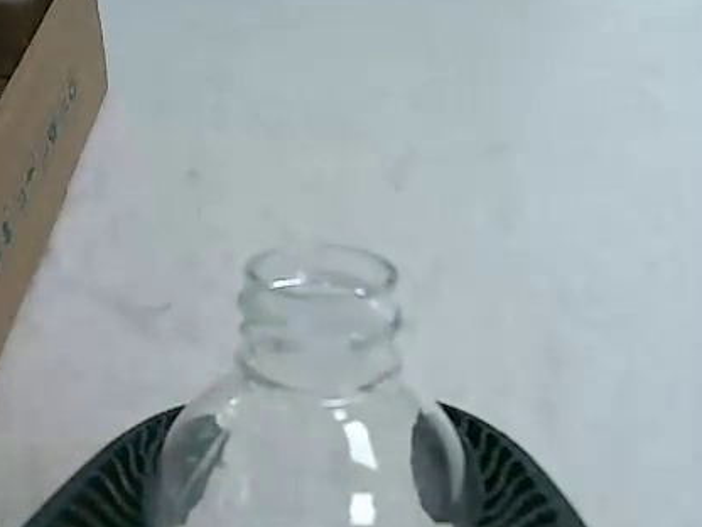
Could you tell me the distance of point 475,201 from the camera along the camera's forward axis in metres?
0.292

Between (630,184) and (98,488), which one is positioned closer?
(98,488)

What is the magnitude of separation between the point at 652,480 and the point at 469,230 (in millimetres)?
105

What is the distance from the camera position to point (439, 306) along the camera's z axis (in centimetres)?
25.8

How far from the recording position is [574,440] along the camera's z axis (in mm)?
231

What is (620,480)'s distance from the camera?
0.224 m

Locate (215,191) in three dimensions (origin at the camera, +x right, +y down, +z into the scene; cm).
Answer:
(-4.9, -2.6, 27.6)

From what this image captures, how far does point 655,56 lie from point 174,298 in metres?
0.260

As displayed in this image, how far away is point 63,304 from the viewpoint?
238 mm

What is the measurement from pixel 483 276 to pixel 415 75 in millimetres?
112

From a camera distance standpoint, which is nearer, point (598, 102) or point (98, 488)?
point (98, 488)

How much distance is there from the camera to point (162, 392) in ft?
0.732

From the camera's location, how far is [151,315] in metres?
0.239

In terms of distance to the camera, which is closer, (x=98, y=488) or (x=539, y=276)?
(x=98, y=488)

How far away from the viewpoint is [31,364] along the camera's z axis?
0.732 feet

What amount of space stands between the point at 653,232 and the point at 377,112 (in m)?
0.118

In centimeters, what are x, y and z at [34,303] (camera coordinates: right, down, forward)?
(-9.9, 1.2, 23.7)
